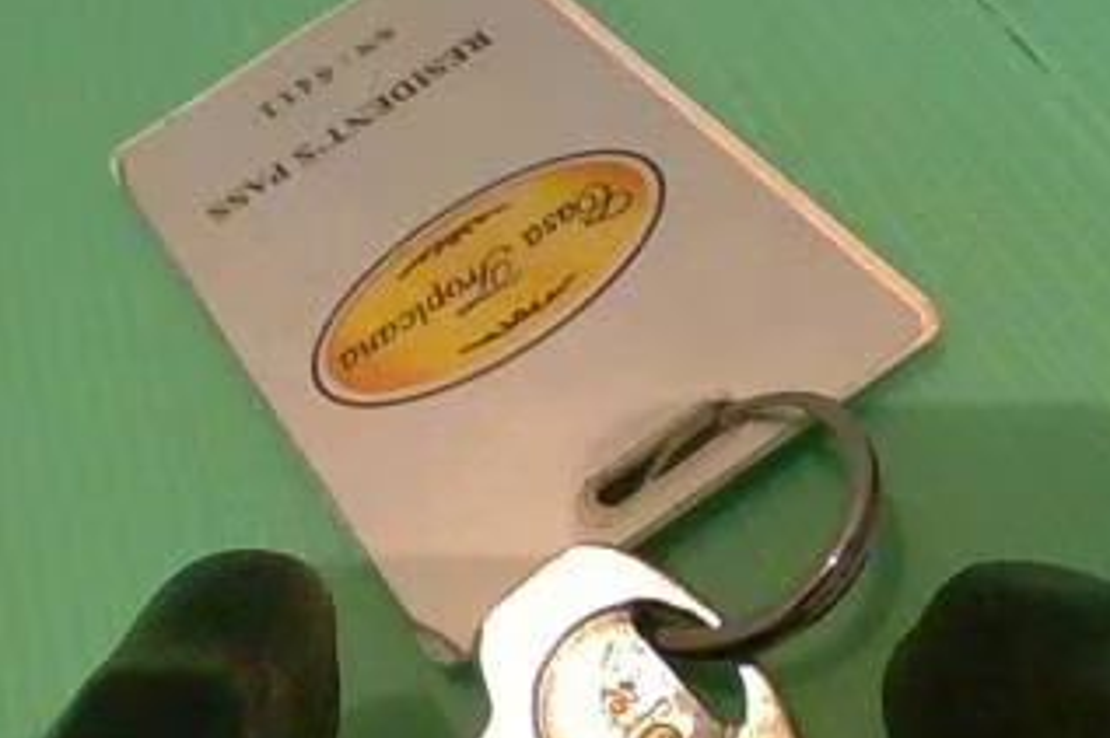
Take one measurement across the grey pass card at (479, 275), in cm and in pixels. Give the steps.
Actual size: about 5.3 cm
Edge pixels: (274, 413), (713, 119)
Size in pixels = sqrt((713 - 274)^2 + (413 - 119)^2) = 528 px
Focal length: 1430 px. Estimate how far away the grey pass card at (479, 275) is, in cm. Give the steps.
Depth = focal length * actual size / size in pixels = 1430 * 5.3 / 528 = 14.4 cm
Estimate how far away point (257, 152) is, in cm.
16.6
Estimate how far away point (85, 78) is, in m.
0.19
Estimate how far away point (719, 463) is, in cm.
12.0
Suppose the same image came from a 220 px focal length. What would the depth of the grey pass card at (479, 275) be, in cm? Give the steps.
Depth = focal length * actual size / size in pixels = 220 * 5.3 / 528 = 2.2 cm
